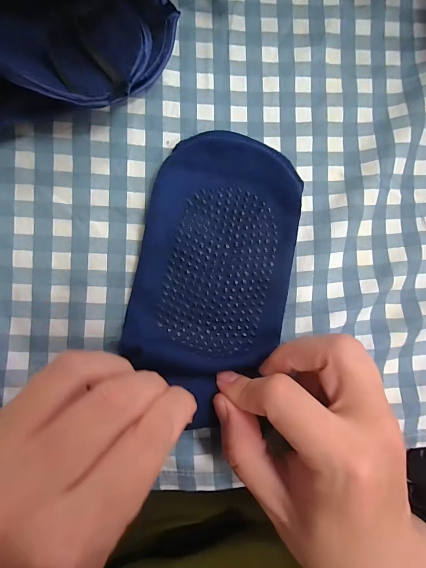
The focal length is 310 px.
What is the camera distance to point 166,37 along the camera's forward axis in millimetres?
174

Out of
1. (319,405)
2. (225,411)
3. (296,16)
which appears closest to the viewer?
(319,405)

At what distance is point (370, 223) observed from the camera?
0.19m

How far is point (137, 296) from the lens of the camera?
174 mm

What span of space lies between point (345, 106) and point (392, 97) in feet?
0.11

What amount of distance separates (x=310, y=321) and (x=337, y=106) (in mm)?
134

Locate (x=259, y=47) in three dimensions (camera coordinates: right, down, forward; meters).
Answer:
(0.028, -0.143, 0.191)

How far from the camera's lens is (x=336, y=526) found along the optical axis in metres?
0.12

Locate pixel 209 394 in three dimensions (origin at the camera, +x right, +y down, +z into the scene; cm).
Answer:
(-0.2, 5.7, 16.2)

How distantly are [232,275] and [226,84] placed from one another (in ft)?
0.38

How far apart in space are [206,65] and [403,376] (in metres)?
0.22

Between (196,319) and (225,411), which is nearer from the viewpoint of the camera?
(225,411)

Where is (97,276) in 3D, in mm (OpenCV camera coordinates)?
(-64, -4, 175)

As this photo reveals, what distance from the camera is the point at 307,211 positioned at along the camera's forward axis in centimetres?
19.2

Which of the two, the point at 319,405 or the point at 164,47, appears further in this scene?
the point at 164,47

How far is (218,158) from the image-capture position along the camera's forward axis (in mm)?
177

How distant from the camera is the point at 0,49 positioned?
0.14 meters

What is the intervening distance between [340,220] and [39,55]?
17.7cm

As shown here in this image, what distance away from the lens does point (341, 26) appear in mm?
196

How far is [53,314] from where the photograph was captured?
0.570ft

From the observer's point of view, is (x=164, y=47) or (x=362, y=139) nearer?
(x=164, y=47)

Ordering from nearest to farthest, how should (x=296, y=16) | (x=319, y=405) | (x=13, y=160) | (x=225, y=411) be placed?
1. (x=319, y=405)
2. (x=225, y=411)
3. (x=13, y=160)
4. (x=296, y=16)

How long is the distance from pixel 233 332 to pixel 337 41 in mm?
191
